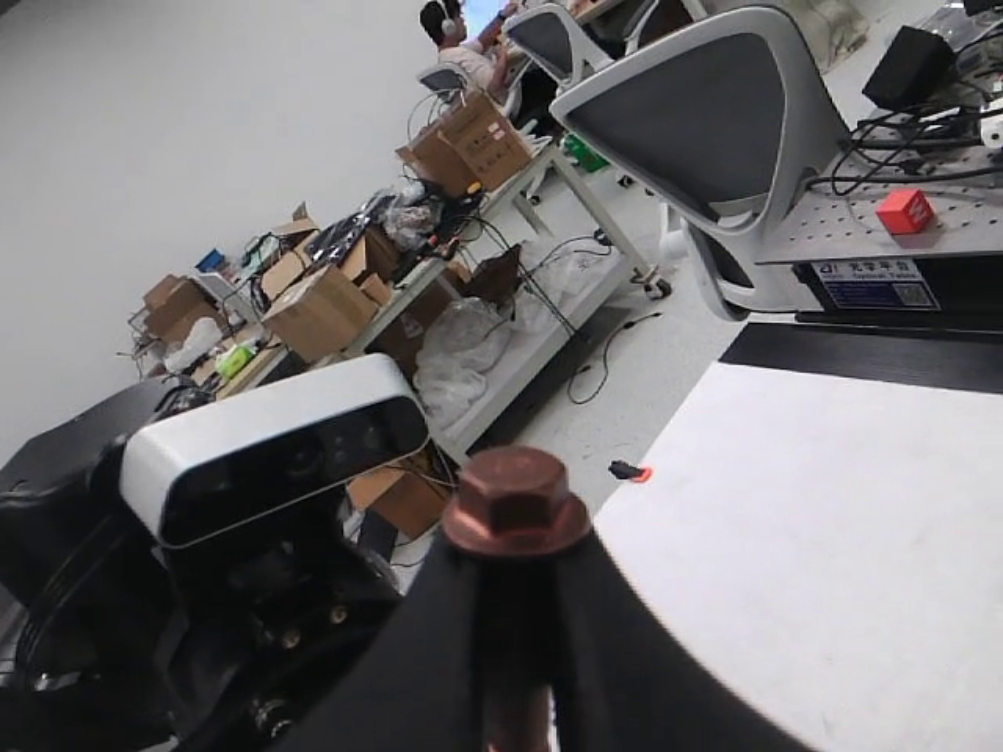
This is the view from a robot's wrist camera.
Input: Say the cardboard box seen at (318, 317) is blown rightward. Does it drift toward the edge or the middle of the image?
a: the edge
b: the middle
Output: b
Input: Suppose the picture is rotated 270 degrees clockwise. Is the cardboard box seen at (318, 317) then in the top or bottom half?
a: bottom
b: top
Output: a
